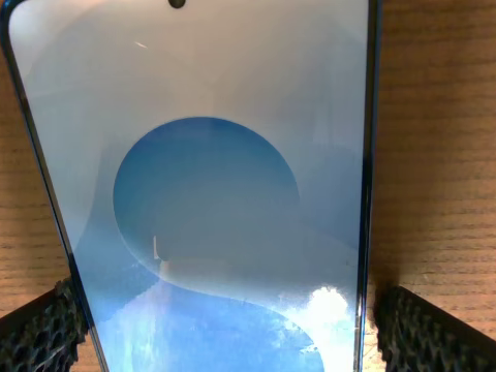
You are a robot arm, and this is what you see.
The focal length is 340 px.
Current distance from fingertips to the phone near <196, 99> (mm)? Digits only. 57
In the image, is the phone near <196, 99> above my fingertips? yes
